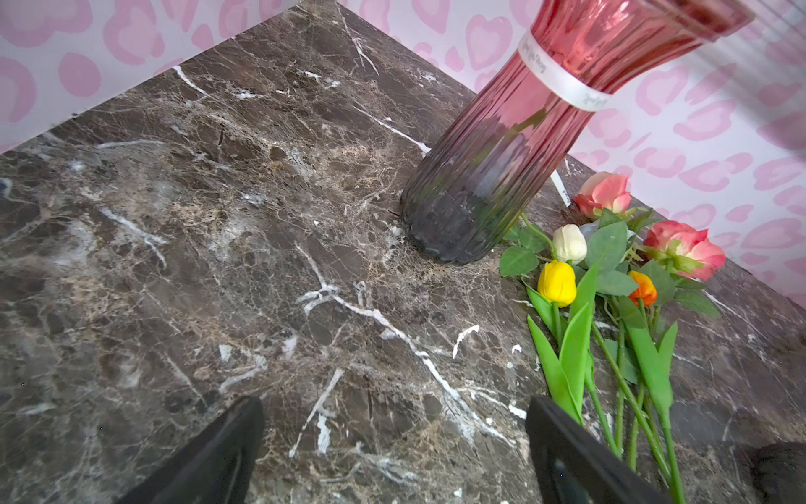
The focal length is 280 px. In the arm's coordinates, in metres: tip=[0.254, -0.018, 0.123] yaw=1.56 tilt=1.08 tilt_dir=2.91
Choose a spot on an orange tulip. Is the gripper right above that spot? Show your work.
Orange tulip: pixel (645, 292)
Spot straight below the gripper: (326, 426)
Gap right in the picture ~ 0.339 m
Gap up in the picture ~ 0.128 m
Picture right, in the arm's axes = (cos(yaw), sin(yaw)) = (cos(1.56), sin(1.56)) = (0.011, 1.000)
Picture up, in the arm's axes = (-sin(yaw), cos(yaw)) = (-1.000, 0.011)
Move = gap right * picture right + gap up * picture up = 0.339 * (0.011, 1.000) + 0.128 * (-1.000, 0.011) = (-0.124, 0.340) m
New position = tip + move = (0.254, -0.018) + (-0.124, 0.340) = (0.130, 0.322) m
Distance to move = sqrt((-0.124)**2 + 0.340**2) = 0.362 m
Lined up (within 0.02 m)? 0.362 >= 0.02, so no
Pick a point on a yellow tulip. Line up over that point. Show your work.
Yellow tulip: pixel (558, 279)
Spot straight below the gripper: (326, 426)
Gap right in the picture ~ 0.211 m
Gap up in the picture ~ 0.123 m
Picture right, in the arm's axes = (cos(yaw), sin(yaw)) = (cos(1.56), sin(1.56)) = (0.011, 1.000)
Picture up, in the arm's axes = (-sin(yaw), cos(yaw)) = (-1.000, 0.011)
Move = gap right * picture right + gap up * picture up = 0.211 * (0.011, 1.000) + 0.123 * (-1.000, 0.011) = (-0.121, 0.212) m
New position = tip + move = (0.254, -0.018) + (-0.121, 0.212) = (0.133, 0.194) m
Distance to move = sqrt((-0.121)**2 + 0.212**2) = 0.244 m
Lined up before moving (within 0.02 m)? 0.244 >= 0.02, so no
